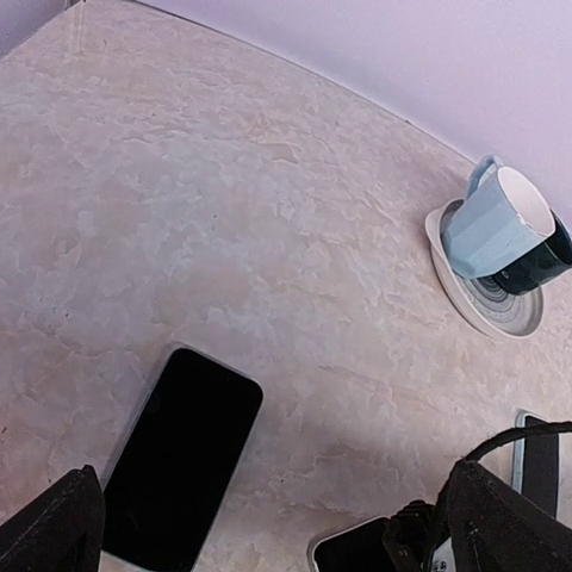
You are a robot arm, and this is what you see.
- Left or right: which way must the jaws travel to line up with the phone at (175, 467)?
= left
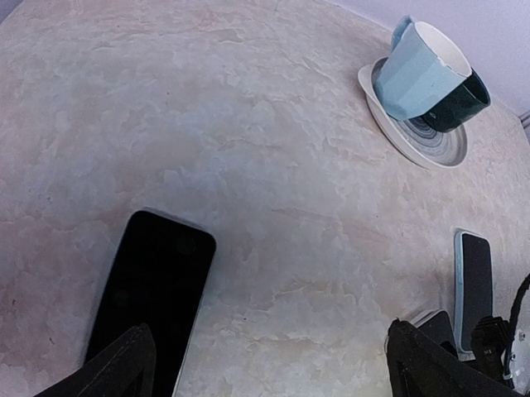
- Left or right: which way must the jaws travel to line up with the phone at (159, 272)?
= left
